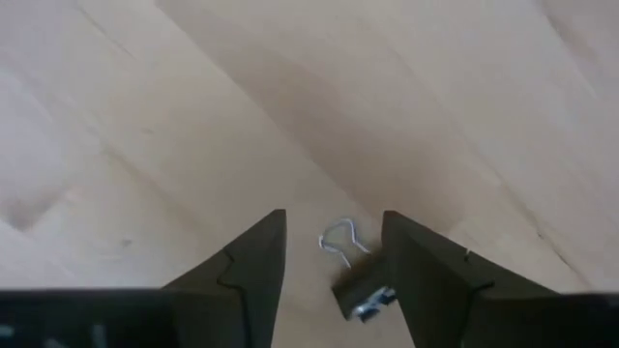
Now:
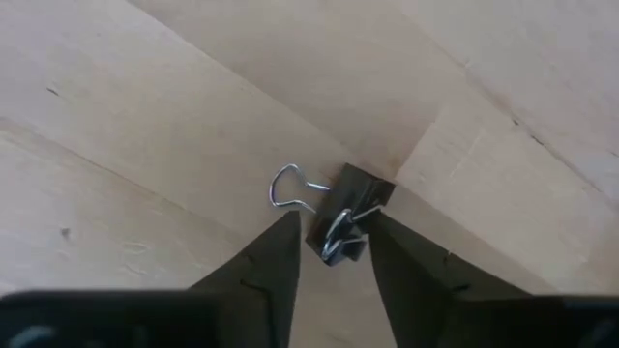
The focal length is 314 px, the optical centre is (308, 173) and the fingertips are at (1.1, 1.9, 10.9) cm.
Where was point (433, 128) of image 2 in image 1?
[461, 226]
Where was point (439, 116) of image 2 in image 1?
[469, 215]
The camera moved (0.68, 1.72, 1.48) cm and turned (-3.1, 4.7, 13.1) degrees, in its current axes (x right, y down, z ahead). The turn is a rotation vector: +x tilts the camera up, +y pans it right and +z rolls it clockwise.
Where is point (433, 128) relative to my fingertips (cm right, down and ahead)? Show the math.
Same point in image 1: (461, 226)
Lens distortion: small
Without the rotation = (461, 226) rotated by (3.1, -4.7, -13.1) degrees = (436, 176)
Disparity in y = 176 − 128 = 48 px
Pixels from centre = 176 − 173 = 3 px
Depth = (focal length × move down − pixels from centre × move ahead) ÷ disparity = (314 × 1.72 − 3 × 1.48) ÷ 48 = (540.08 − 4.44) ÷ 48 = 535.64 ÷ 48 = 11.2 cm
Right of the camera = (x − centre x) × depth ÷ focal length = (433 − 308) × 11.2 ÷ 314 = 4.5 cm
Down from the camera = (y − centre y) × depth ÷ focal length = (128 − 173) × 11.2 ÷ 314 = -1.6 cm
Offset = (right, down, depth) − fingertips = (4.5, -1.6, 11.2) − (1.1, 1.9, 10.9) = (3.4, -3.5, 0.3) cm
If I closed now, would that point be between the fingertips? no
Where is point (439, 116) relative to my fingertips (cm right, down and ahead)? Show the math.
Same point in image 1: (469, 215)
Lens distortion: small
Without the rotation = (469, 215) rotated by (3.1, -4.7, -13.1) degrees = (441, 164)
Disparity in y = 164 − 116 = 48 px
Pixels from centre = 164 − 173 = -9 px
Depth = (focal length × move down − pixels from centre × move ahead) ÷ disparity = (314 × 1.72 − (-9) × 1.48) ÷ 48 = (540.08 − (-13.32)) ÷ 48 = 553.4 ÷ 48 = 11.5 cm
Right of the camera = (x − centre x) × depth ÷ focal length = (439 − 308) × 11.5 ÷ 314 = 4.8 cm
Down from the camera = (y − centre y) × depth ÷ focal length = (116 − 173) × 11.5 ÷ 314 = -2.1 cm
Offset = (right, down, depth) − fingertips = (4.8, -2.1, 11.5) − (1.1, 1.9, 10.9) = (3.7, -4.0, 0.6) cm
If I closed now, would that point be between the fingertips? no
